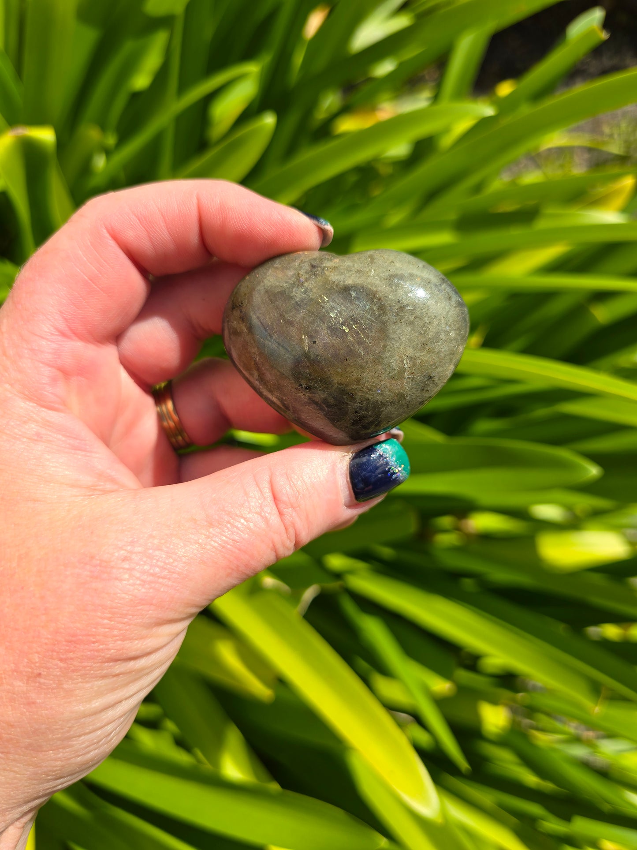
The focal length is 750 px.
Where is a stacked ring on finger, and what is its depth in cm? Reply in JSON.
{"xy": [170, 417], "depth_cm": 19.4}
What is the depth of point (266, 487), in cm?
14.4
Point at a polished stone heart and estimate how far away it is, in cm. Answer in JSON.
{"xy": [346, 338], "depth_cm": 14.6}
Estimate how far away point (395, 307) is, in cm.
14.6
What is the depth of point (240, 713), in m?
0.204
